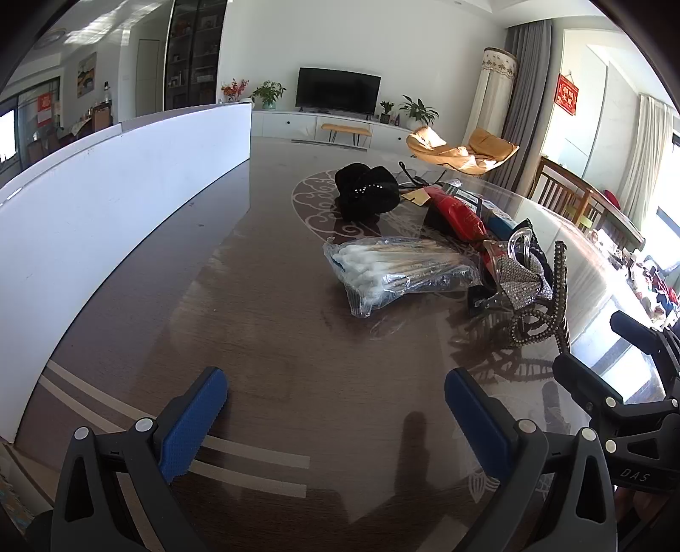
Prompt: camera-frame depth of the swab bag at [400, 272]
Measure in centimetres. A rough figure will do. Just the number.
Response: 15

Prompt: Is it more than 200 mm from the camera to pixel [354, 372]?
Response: nope

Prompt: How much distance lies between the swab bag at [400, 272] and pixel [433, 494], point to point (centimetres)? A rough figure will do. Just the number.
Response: 12

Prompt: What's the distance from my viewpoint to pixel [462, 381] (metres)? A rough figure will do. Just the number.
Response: 0.09

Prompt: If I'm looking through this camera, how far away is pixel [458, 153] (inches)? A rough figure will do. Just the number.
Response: 59

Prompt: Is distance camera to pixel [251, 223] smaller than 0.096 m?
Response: nope

